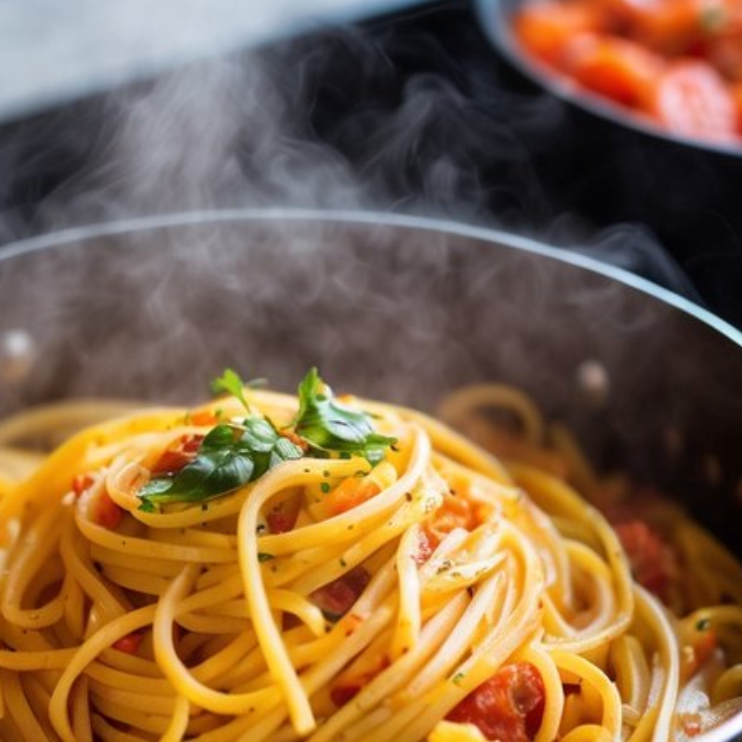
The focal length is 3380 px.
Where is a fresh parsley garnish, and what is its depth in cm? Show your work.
Location: (265, 444)
Edge pixels: (141, 489), (365, 411)
Apparent span = √((365 - 141)² + (489 - 411)²) = 237 px
True span ≈ 5.3 cm
Distance from the camera = focal length × true span / apparent span = 3380 × 5.3 / 237 = 75.6 cm
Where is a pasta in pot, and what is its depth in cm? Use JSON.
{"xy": [277, 607], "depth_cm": 74.7}
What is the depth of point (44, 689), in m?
0.761
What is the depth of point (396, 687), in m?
0.733
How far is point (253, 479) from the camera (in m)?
0.749
